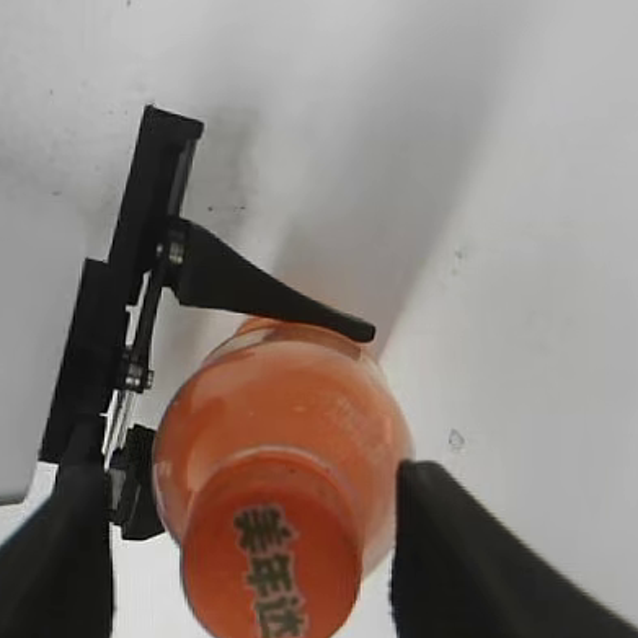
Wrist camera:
Tell me how far into the scene the orange cap sits, measured from the camera. Report lengths in inches. Round it. Leave out the unit.
4
